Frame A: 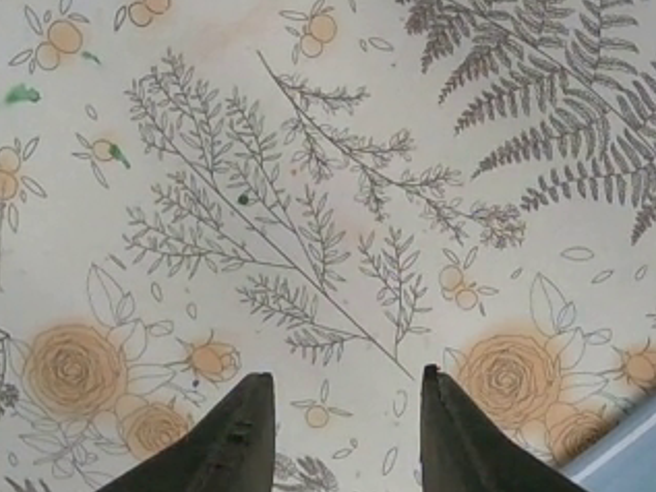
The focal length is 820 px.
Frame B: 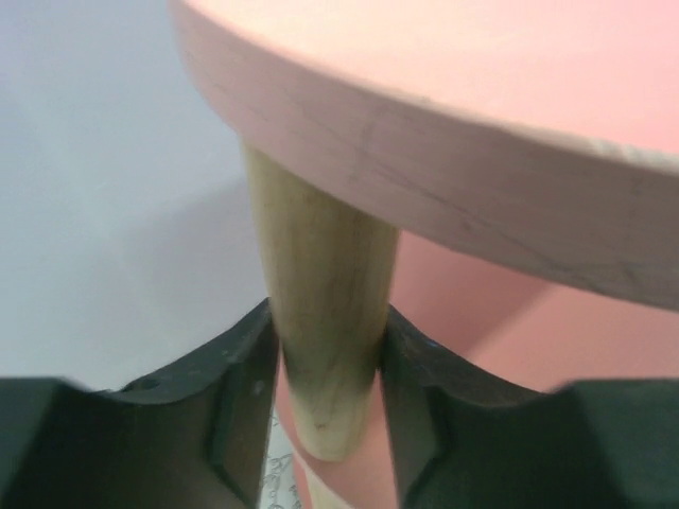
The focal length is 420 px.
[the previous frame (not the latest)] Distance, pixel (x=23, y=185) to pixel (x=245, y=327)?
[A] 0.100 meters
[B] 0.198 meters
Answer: A
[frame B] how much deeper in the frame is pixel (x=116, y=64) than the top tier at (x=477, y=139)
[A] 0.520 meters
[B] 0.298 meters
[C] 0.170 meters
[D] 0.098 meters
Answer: C
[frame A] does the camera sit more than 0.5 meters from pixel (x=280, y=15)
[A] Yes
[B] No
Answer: B
